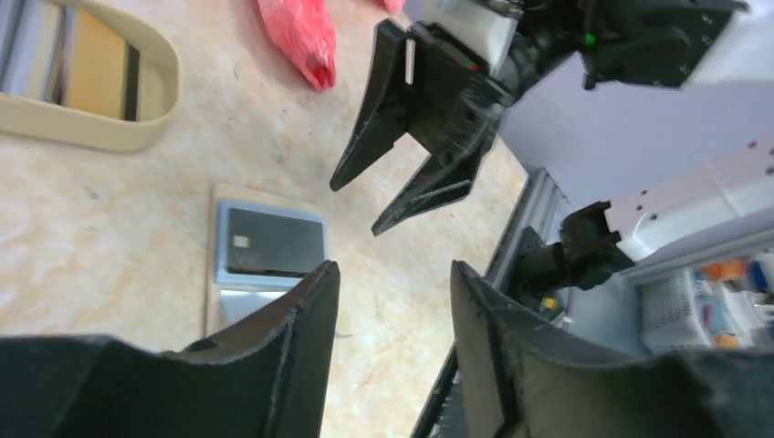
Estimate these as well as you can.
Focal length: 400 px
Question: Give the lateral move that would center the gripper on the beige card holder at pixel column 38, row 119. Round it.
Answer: left 8 inches

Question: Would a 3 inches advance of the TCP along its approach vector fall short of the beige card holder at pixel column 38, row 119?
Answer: yes

